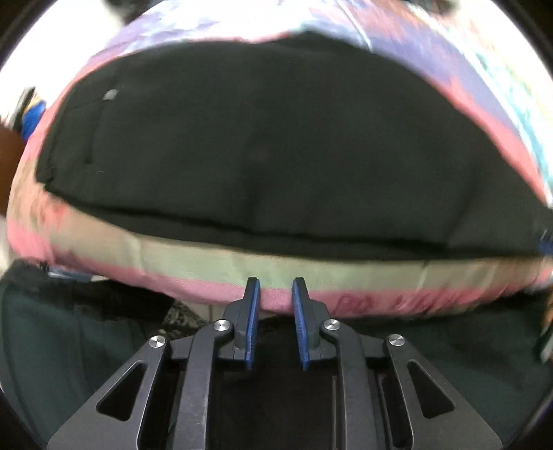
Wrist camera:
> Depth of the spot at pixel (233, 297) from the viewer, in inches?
Its depth is about 4.3 in.
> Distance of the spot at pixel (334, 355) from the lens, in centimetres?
The spot at pixel (334, 355) sits about 6.5 cm away.
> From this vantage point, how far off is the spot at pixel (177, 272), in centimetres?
10.9 cm, roughly.
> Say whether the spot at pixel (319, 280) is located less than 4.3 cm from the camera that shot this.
nope
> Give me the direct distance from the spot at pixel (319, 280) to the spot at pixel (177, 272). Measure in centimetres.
They're about 7.8 cm apart.
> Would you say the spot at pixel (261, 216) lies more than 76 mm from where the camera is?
yep
